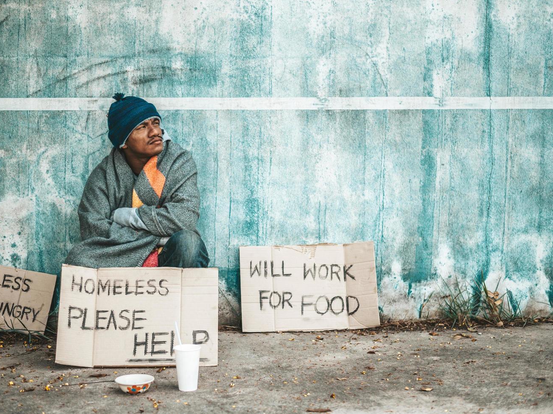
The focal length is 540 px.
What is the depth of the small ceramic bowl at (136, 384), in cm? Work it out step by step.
Endpoints: (114, 380), (154, 380)
Physical span ≈ 16.3 cm
Span in pixels = 154 - 114 = 40 px
Depth = focal length * physical span / span in pixels = 540 * 16.3 / 40 = 220.1 cm
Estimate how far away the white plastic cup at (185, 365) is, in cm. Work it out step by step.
Endpoints: (187, 344), (187, 391)
Physical span ≈ 19.8 cm
Span in pixels = 391 - 344 = 47 px
Depth = focal length * physical span / span in pixels = 540 * 19.8 / 47 = 227.5 cm
